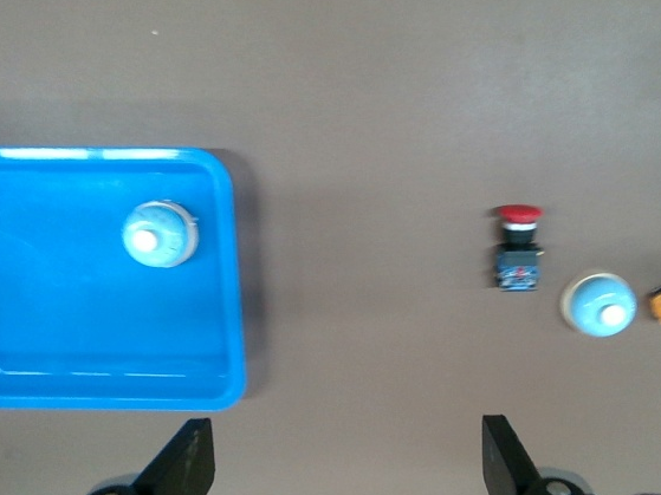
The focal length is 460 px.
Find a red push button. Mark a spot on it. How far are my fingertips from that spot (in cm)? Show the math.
Where the fingertips would meet: pixel (347, 424), depth ≈ 16.4 cm
Red push button: pixel (517, 251), depth ≈ 42.2 cm
Ahead = object depth - fingertip depth = 42.2 - 16.4 = 25.8 cm
Right of the fingertips ≈ 14.0 cm
Down from the fingertips ≈ -6.6 cm
Straight-line distance = sqrt(ahead^2 + right^2 + down^2) = sqrt(25.8^2 + 14.0^2 + (-6.6)^2) = 30.1 cm
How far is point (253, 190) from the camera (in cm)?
44.2
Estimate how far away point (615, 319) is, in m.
0.42
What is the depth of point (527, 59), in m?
0.41
